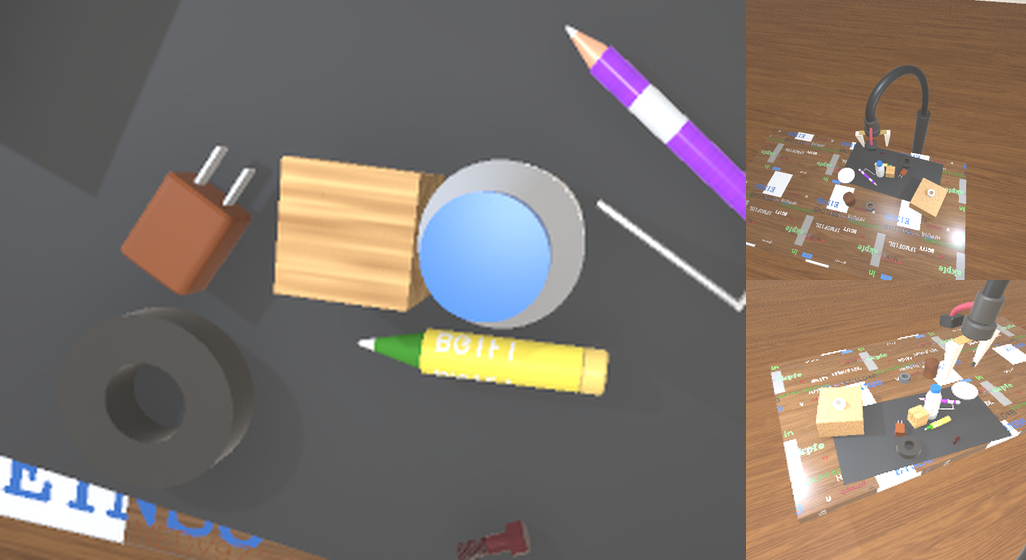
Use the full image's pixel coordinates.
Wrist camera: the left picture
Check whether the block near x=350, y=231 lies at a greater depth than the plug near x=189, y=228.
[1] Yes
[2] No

2

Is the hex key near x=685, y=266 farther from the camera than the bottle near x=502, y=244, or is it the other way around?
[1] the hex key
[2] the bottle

1

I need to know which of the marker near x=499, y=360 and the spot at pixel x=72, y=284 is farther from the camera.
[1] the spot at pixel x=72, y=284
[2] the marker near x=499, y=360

1

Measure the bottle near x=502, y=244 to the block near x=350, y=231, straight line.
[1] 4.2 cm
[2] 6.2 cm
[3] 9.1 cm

3

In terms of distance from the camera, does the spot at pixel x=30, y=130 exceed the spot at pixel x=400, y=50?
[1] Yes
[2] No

1

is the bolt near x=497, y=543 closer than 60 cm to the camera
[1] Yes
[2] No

1

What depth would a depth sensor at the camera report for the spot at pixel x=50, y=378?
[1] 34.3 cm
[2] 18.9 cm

1

